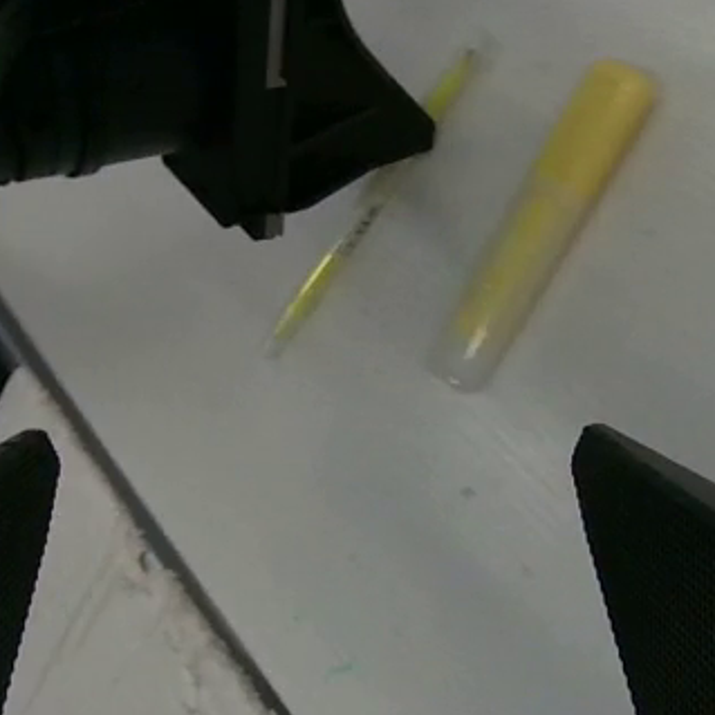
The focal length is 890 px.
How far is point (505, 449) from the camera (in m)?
0.297
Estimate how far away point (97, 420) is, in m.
0.433
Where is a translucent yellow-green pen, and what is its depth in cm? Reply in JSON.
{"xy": [465, 68], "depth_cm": 33.0}
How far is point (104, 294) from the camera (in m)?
0.445
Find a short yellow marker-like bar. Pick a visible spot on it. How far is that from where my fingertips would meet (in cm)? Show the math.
Where the fingertips would meet: pixel (316, 423), depth ≈ 14.9 cm
Short yellow marker-like bar: pixel (608, 110), depth ≈ 27.7 cm
Forward = object depth - fingertip depth = 27.7 - 14.9 = 12.8 cm
Right of the fingertips ≈ 9.1 cm
Down from the fingertips ≈ -8.3 cm
Total distance = √(forward² + right² + down²) = √(12.8² + 9.1² + (-8.3)²) = 17.8 cm
